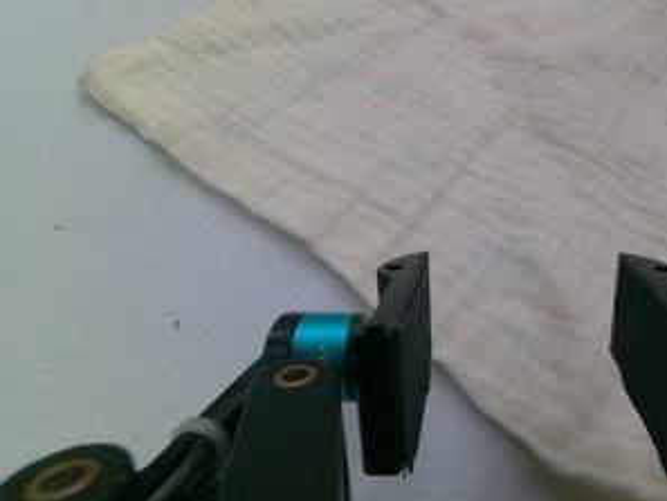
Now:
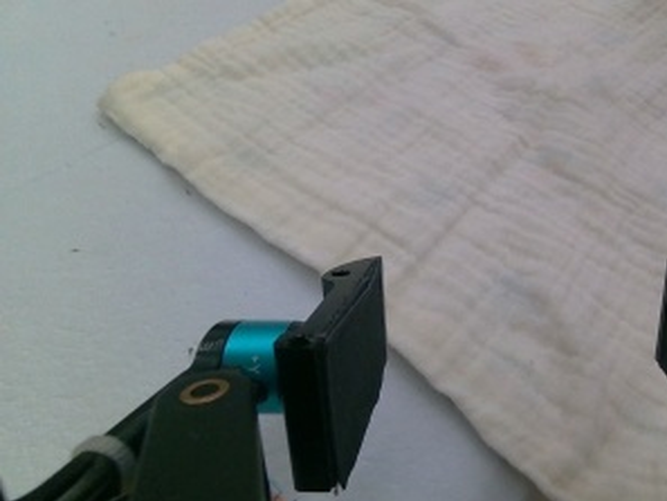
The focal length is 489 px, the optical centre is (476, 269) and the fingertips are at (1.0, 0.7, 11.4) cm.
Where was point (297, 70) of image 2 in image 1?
[282, 45]
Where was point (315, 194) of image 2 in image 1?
[302, 166]
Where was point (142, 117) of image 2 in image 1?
[124, 94]
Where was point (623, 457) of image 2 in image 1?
[618, 418]
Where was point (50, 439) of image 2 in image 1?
[36, 414]
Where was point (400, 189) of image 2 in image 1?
[389, 160]
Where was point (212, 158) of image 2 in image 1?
[195, 133]
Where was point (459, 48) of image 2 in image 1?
[447, 20]
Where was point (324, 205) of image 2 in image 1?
[311, 177]
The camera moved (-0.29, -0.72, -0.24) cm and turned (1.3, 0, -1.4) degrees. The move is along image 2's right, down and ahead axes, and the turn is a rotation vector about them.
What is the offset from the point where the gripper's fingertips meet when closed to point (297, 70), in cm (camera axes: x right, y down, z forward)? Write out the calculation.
Match in image 1: (282, 45)
Lens distortion: small, but the point shifts too little to triangulate reliably
Depth ≈ 22.9 cm
Right of the camera = (x − centre x) × depth / focal length = (297 − 476) × 22.9 / 489 = -8.4 cm
Down from the camera = (y − centre y) × depth / focal length = (70 − 269) × 22.9 / 489 = -9.3 cm
Offset = (right, down, depth) − fingertips = (-8.4, -9.3, 22.9) − (1.0, 0.7, 11.4) = (-9.4, -10.0, 11.5) cm
If I closed now, would that point be between the fingertips? no
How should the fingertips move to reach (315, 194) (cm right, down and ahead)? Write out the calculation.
Match in image 1: (302, 166)
Lens distortion: small
Corrected for the turn = (302, 166) rotated by (-1.3, 0, 1.4) degrees = (305, 173)
Shift in y = 173 − 194 = -21 px
Pixels from centre = 173 − 269 = -96 px
Depth = (focal length × move down − pixels from centre × move ahead) / shift = (489 × (-0.72) − (-96) × (-0.24)) / (-21) = (-352.08 − 23.04) / (-21) = -375.12 / (-21) = 17.9 cm
Right of the camera = (x − centre x) × depth / focal length = (315 − 476) × 17.9 / 489 = -5.9 cm
Down from the camera = (y − centre y) × depth / focal length = (194 − 269) × 17.9 / 489 = -2.7 cm
Offset = (right, down, depth) − fingertips = (-5.9, -2.7, 17.9) − (1.0, 0.7, 11.4) = (-6.9, -3.4, 6.5) cm
If I closed now, would that point be between the fingertips? no
